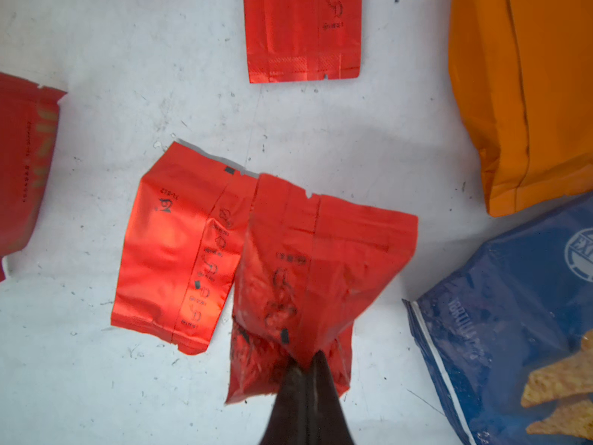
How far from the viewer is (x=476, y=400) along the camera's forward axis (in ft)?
0.407

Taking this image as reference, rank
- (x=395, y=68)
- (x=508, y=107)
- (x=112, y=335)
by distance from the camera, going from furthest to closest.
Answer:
(x=112, y=335) > (x=395, y=68) > (x=508, y=107)

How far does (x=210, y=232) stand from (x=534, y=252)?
16.0 cm

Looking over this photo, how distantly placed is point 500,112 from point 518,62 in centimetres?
1.9

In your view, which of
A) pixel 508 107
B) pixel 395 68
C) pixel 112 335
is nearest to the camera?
pixel 508 107

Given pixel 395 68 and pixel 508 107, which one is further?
pixel 395 68

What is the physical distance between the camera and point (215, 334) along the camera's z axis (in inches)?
5.91

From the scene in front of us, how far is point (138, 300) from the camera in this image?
135 millimetres

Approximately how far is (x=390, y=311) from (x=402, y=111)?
10.3 cm

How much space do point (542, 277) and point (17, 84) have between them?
25.2 centimetres

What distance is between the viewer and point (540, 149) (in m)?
0.103

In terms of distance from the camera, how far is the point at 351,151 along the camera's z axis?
0.432ft

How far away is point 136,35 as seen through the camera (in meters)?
0.128

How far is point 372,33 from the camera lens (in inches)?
4.86

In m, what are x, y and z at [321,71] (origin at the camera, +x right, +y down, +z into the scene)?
(0.012, -0.069, 0.122)

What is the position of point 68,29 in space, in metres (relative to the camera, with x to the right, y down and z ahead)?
(-0.111, -0.088, 0.129)

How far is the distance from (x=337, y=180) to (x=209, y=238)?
0.070 meters

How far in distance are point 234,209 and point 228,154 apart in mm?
30

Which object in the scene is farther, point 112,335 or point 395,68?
point 112,335

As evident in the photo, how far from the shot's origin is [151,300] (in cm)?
13.5

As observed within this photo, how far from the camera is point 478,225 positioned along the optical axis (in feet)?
0.441

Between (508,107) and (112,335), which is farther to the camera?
(112,335)

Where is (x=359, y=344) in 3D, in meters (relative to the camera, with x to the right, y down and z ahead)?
(0.038, 0.067, 0.147)
